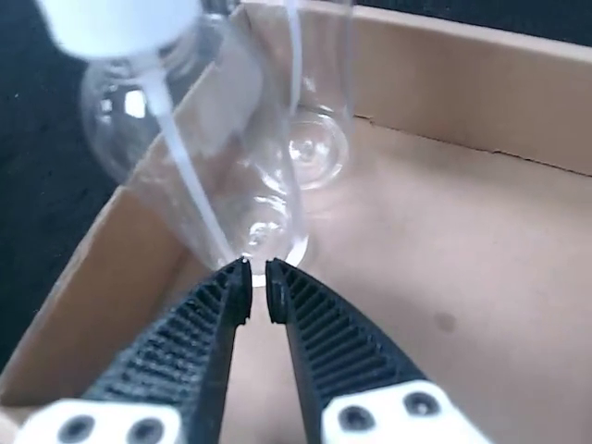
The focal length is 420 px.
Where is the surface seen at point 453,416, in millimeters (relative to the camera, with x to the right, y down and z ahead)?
(28, 35, 74)

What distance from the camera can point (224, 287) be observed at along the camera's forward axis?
115 mm

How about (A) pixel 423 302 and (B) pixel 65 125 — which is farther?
(B) pixel 65 125

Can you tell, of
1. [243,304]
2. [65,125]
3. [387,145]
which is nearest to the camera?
[243,304]

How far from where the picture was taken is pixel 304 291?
0.365ft

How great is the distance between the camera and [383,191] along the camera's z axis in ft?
0.53

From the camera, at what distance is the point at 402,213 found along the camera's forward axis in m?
0.16

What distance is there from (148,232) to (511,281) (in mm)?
120

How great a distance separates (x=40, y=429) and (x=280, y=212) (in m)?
0.11

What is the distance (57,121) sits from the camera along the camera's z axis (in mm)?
207

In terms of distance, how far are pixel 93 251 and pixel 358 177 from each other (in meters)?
0.10

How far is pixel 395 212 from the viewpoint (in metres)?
0.16

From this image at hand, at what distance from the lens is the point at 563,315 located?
0.445 feet

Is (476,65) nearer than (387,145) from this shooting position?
Yes

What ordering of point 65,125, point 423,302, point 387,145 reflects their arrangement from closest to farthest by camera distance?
point 423,302
point 387,145
point 65,125

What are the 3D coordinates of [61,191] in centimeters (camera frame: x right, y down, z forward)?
(-10.3, -1.1, 18.9)

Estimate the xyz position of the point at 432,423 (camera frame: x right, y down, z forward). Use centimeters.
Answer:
(2.4, 3.6, 7.3)

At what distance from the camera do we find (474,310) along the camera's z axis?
14.1 cm

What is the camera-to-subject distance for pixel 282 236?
0.16 metres

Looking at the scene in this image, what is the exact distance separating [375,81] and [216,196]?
0.07 m

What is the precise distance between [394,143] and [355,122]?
0.02 m

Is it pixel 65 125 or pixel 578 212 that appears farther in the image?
pixel 65 125
